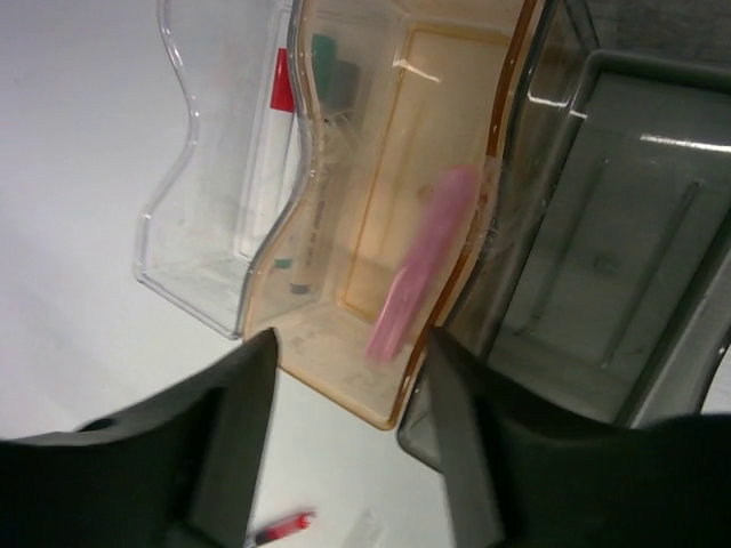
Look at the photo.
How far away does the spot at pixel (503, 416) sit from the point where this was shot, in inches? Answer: 3.0
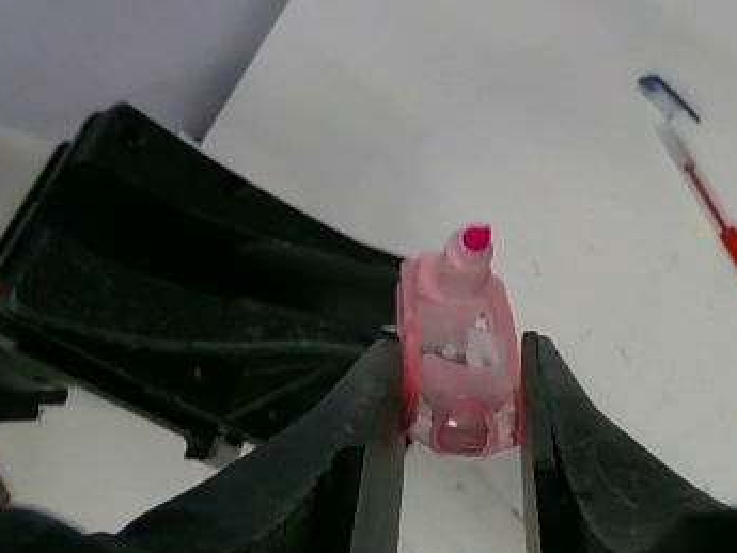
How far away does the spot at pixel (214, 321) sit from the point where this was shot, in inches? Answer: 9.4
